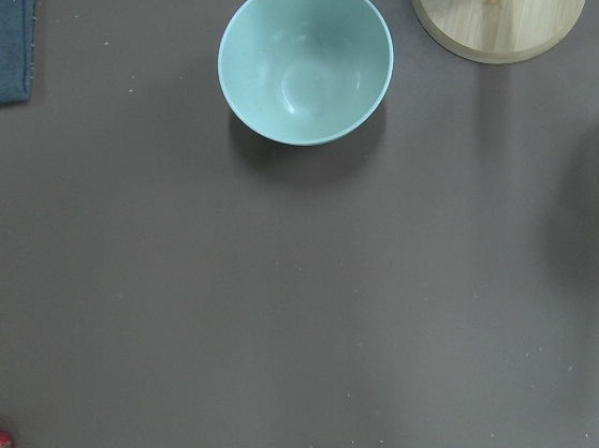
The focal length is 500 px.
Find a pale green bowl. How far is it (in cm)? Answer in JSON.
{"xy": [306, 57], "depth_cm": 42.6}
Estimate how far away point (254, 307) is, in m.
0.41
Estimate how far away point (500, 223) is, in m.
0.40
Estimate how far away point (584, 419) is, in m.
0.38
